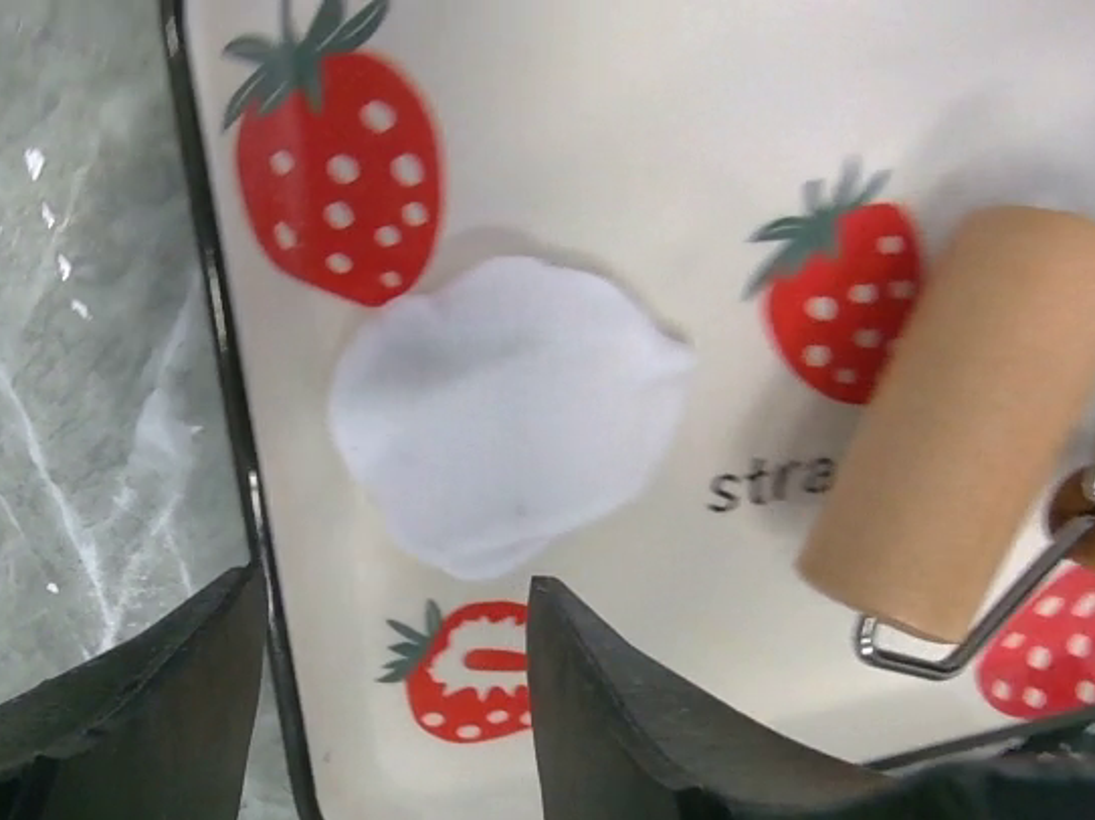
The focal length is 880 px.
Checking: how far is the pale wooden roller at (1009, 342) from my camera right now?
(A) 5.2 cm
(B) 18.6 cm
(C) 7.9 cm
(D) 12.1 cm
(B)
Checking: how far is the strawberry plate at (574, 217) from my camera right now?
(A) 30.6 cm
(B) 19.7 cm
(B)
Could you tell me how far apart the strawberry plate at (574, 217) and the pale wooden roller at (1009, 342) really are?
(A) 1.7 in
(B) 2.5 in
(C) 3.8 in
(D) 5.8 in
(C)
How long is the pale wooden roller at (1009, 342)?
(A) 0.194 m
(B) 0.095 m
(B)
